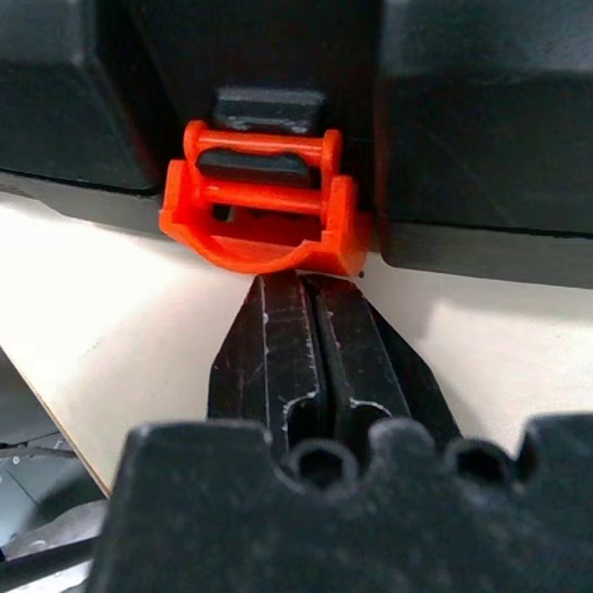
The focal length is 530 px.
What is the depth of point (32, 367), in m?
0.114
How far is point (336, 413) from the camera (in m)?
0.064
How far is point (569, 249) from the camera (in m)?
0.067
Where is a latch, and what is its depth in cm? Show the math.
Position in the image: (263, 207)
Edges: (164, 194), (355, 205)
Apparent size = √((355 - 164)² + (205 - 194)²) = 191 px
True size ≈ 2.6 cm
Distance = focal length × true size / apparent size = 530 × 2.6 / 191 = 7.2 cm
